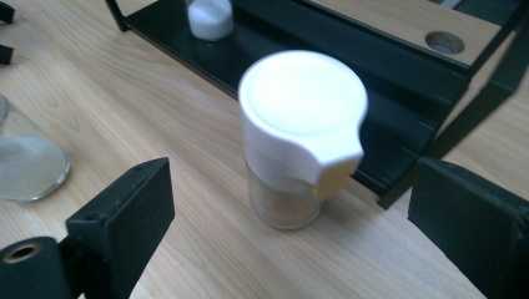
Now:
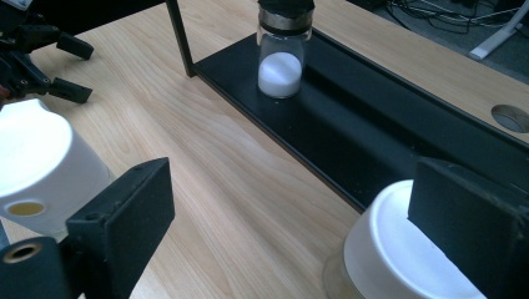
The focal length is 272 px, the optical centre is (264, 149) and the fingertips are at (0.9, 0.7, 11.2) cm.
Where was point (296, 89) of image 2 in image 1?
[228, 30]
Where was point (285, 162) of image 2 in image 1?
[219, 100]
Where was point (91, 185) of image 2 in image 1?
out of view
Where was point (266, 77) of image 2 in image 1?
[196, 19]
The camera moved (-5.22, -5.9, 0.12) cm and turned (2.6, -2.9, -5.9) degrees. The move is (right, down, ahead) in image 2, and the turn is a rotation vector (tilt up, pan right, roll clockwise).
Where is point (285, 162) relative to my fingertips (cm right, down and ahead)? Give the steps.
Same point in image 1: (219, 100)
Lens distortion: small
Without the rotation = (219, 100) rotated by (-2.6, 2.9, 5.9) degrees = (238, 109)
Disparity in y = 109 - 162 = -53 px
Pixels from centre = 109 - 149 = -40 px
Depth = (focal length * move down - pixels from centre * move ahead) / disparity = (272 * (-5.9) - (-40) * 0.12) / (-53) = (-1604.8 - (-4.8)) / (-53) = -1600 / (-53) = 30.2 cm
Right of the camera = (x - centre x) * depth / focal length = (285 - 264) * 30.2 / 272 = 2.3 cm
Down from the camera = (y - centre y) * depth / focal length = (162 - 149) * 30.2 / 272 = 1.4 cm
Offset = (right, down, depth) - fingertips = (2.3, 1.4, 30.2) - (0.9, 0.7, 11.2) = (1.4, 0.7, 19.0) cm
If I closed now, would that point be between the fingertips? no
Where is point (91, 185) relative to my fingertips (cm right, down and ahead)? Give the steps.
Same point in image 1: out of view, so can't triangulate
Depth by eye: about 17.1 cm
Right of the camera = (x - centre x) * depth / focal length = (91 - 264) * 17.1 / 272 = -10.9 cm
Down from the camera = (y - centre y) * depth / focal length = (185 - 149) * 17.1 / 272 = 2.3 cm
Offset = (right, down, depth) - fingertips = (-10.9, 2.3, 17.1) - (0.9, 0.7, 11.2) = (-11.8, 1.6, 5.9) cm
If I closed now, would that point be between the fingertips? no
